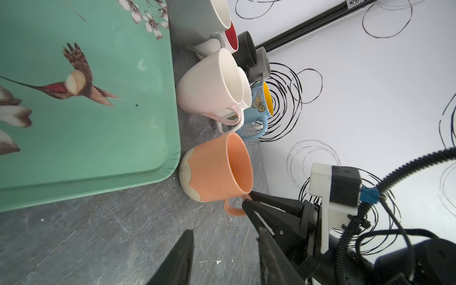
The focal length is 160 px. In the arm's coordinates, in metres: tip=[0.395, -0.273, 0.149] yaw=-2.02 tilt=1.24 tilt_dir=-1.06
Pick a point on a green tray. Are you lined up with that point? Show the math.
Green tray: at (98, 135)
Where the gripper would land if lowered vertically: (105, 228)
Offset right in the picture ≈ -0.032 m
Offset up in the picture ≈ 0.082 m
Picture right, in the arm's axes = (cos(yaw), sin(yaw)) = (cos(-2.02), sin(-2.02)) = (-0.434, -0.901)
Picture up, in the arm's axes = (-sin(yaw), cos(yaw)) = (0.901, -0.434)
Move = offset right × picture right + offset up × picture up = -0.032 × (-0.434, -0.901) + 0.082 × (0.901, -0.434) = (0.088, -0.007) m
Target = tip + move = (0.395, -0.273) + (0.088, -0.007) = (0.483, -0.280) m
Length of the move = √(0.088² + (-0.007)²) = 0.088 m
Lined up (within 0.02 m)? 0.088 ≥ 0.02, so no
